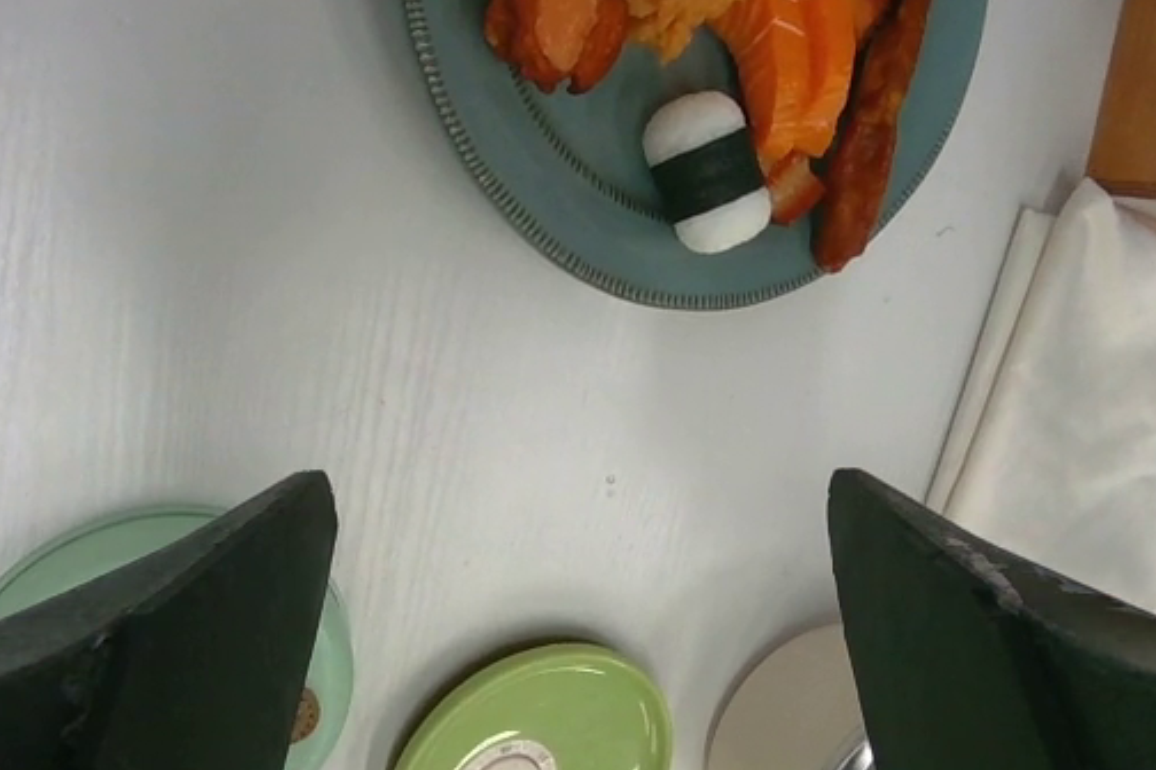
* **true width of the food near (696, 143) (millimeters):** 30
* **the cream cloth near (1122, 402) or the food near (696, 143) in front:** food
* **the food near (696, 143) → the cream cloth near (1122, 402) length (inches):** 11.6
